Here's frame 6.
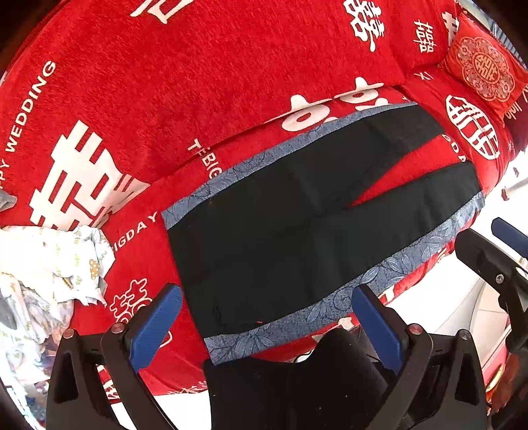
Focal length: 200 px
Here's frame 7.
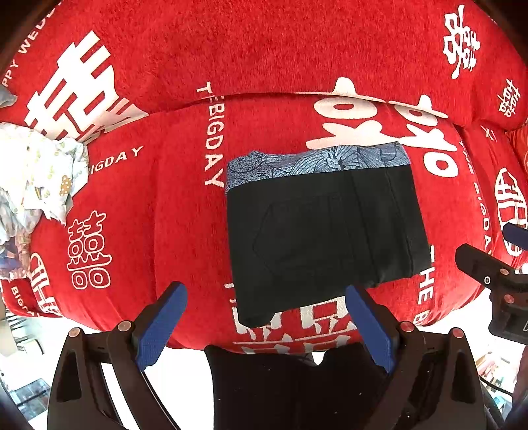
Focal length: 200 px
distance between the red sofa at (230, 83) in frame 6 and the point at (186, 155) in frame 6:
8.0 inches
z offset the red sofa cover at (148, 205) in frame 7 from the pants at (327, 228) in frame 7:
4.7 inches
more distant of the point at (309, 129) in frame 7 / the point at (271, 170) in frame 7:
the point at (309, 129) in frame 7
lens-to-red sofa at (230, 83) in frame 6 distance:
13.1 inches
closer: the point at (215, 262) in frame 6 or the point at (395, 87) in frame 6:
the point at (215, 262) in frame 6
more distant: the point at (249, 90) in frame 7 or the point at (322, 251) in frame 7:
the point at (249, 90) in frame 7
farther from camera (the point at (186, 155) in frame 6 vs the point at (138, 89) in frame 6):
the point at (186, 155) in frame 6
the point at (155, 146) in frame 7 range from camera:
14.9 inches
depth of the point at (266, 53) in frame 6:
12.0 inches
